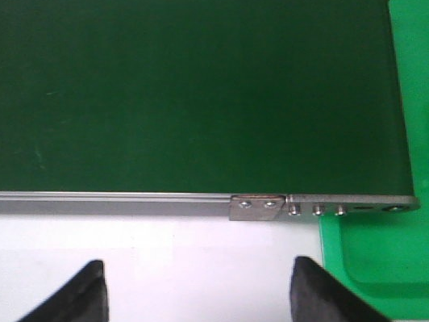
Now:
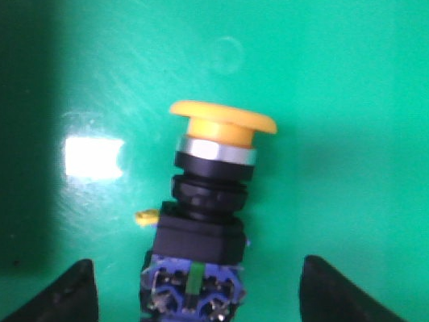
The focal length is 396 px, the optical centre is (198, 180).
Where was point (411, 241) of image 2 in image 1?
out of view
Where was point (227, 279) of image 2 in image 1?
out of view
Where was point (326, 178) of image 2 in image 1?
out of view
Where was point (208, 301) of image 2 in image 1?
out of view
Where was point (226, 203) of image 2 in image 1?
out of view
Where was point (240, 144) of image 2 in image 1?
out of view
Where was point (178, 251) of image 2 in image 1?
out of view
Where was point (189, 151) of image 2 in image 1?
out of view
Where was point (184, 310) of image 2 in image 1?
out of view
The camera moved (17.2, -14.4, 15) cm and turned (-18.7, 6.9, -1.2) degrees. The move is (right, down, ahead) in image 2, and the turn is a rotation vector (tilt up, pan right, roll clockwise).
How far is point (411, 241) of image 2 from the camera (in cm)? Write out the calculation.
Match in image 1: out of view, so can't triangulate
Depth ≈ 17.9 cm
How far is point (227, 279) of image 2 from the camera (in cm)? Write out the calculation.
Match in image 1: out of view, so can't triangulate
Depth ≈ 14.1 cm
